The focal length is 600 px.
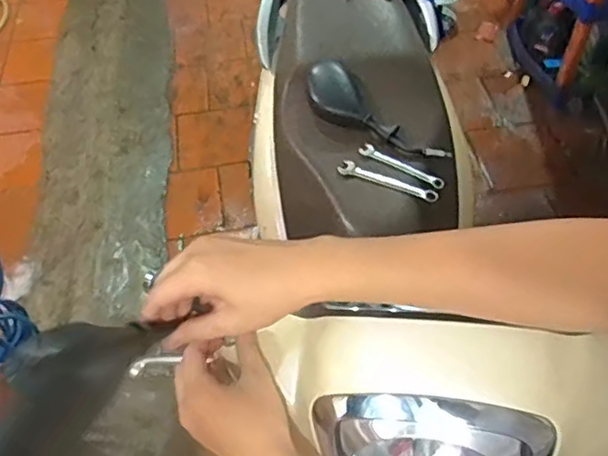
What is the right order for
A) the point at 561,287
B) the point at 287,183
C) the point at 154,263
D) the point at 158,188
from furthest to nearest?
the point at 158,188, the point at 154,263, the point at 287,183, the point at 561,287

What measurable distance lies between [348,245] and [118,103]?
2.041 m

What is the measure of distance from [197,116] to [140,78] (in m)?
0.334

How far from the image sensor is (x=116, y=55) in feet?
8.173

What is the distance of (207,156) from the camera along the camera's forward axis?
2157 mm

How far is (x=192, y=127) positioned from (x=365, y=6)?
1172 mm

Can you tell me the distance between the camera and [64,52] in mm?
2445

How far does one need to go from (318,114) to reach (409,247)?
68.2 cm

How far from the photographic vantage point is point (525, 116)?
2159mm

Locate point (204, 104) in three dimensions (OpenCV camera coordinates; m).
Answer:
(-0.394, -0.489, 2.364)

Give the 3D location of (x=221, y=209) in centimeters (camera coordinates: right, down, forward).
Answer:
(-27.4, -6.3, 199.1)

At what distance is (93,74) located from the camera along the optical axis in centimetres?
240.7

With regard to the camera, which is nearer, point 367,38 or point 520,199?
point 367,38

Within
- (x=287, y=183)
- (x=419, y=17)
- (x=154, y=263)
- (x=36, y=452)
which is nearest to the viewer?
(x=287, y=183)

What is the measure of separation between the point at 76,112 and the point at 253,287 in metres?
2.044

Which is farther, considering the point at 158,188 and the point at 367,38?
the point at 158,188

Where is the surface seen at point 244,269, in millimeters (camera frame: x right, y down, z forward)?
(-45, 32, 451)

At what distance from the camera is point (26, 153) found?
224.5 centimetres

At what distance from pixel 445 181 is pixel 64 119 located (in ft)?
5.594

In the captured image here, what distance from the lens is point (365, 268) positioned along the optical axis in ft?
1.480

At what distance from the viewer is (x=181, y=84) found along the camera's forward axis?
2437 mm

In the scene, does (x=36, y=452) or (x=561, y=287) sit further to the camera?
(x=36, y=452)

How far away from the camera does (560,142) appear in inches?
76.81
